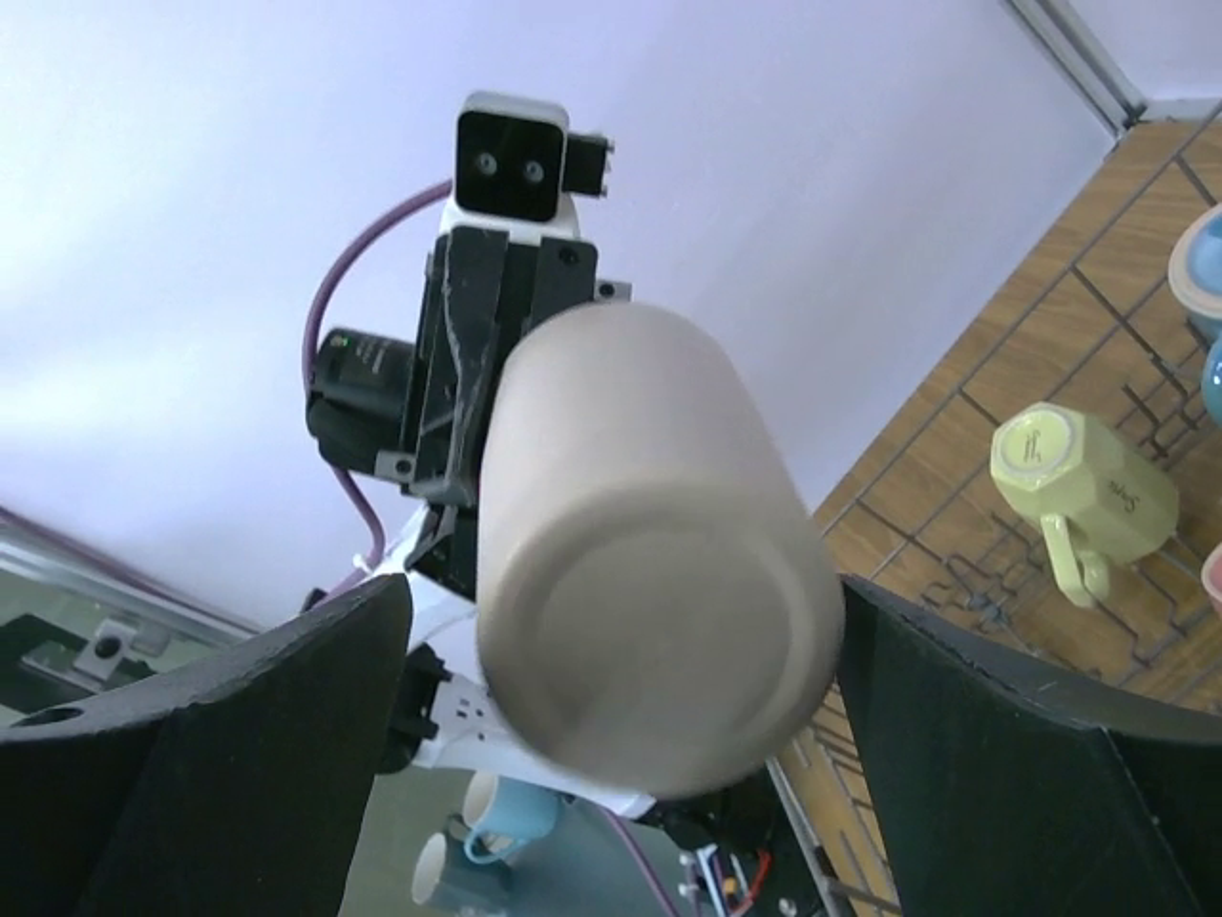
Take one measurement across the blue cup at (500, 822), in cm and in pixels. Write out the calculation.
True span ≈ 11.4 cm
Edges: (462, 812), (545, 835)
Span in the image = sqrt((545 - 462)^2 + (835 - 812)^2) = 86 px
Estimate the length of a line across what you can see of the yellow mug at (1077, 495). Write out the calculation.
True span ≈ 12.4 cm
Edges: (1008, 422), (1139, 559)
Span in the image = sqrt((1139 - 1008)^2 + (559 - 422)^2) = 190 px
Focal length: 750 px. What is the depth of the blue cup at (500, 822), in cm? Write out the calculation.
Depth = focal length * true span / span in the image = 750 * 11.4 / 86 = 99.4 cm
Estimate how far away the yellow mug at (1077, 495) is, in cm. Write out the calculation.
Depth = focal length * true span / span in the image = 750 * 12.4 / 190 = 48.9 cm
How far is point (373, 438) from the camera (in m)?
0.341
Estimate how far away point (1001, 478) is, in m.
0.479
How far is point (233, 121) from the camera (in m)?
0.638
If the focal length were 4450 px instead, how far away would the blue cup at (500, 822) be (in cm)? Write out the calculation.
Depth = focal length * true span / span in the image = 4450 * 11.4 / 86 = 589.9 cm
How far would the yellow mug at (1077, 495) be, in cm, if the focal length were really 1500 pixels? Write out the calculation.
Depth = focal length * true span / span in the image = 1500 * 12.4 / 190 = 97.9 cm
